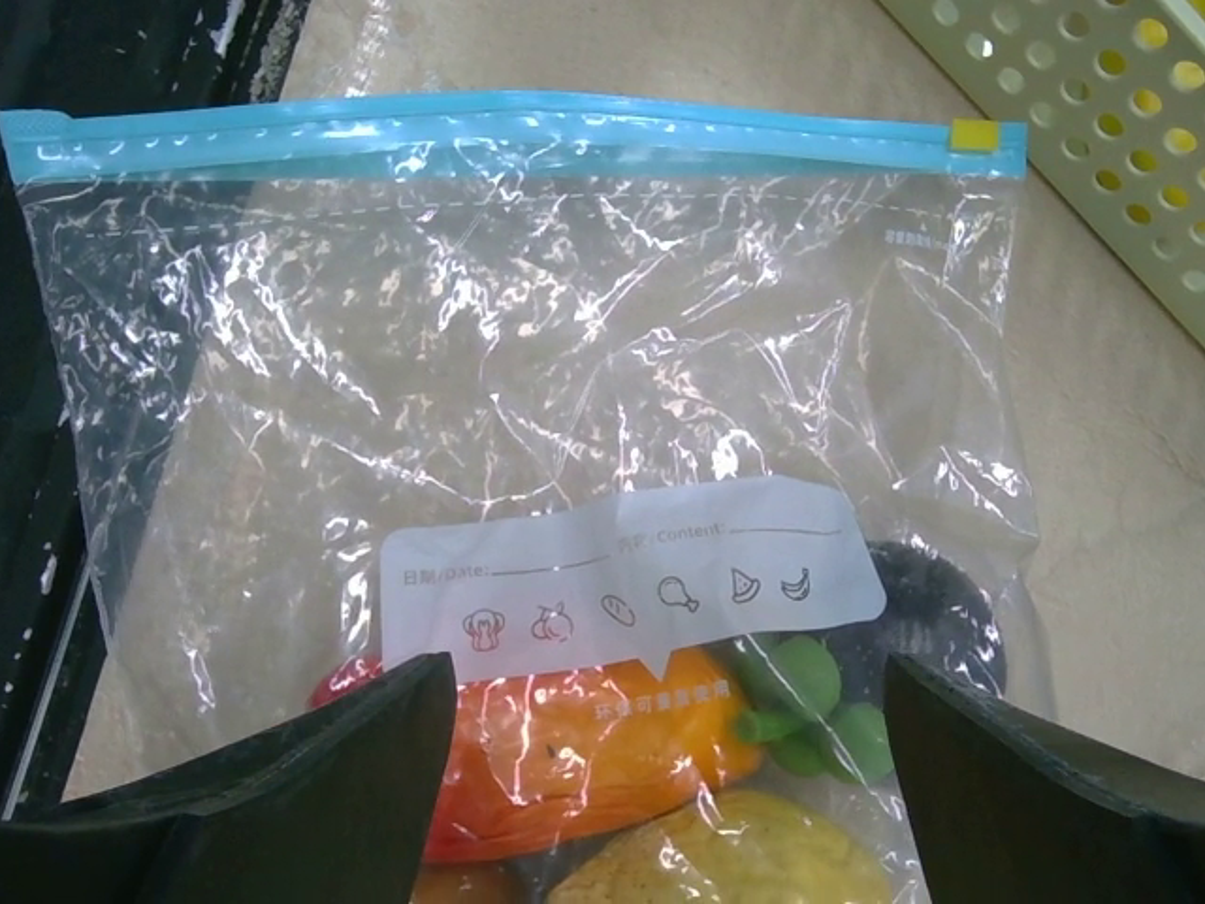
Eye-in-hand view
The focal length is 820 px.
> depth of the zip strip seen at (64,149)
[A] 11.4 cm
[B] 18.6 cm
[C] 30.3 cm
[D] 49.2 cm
B
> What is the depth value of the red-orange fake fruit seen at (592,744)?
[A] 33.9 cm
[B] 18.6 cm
B
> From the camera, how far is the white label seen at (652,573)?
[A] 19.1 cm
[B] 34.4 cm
A
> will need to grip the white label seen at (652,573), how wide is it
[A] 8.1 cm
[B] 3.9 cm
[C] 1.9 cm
B
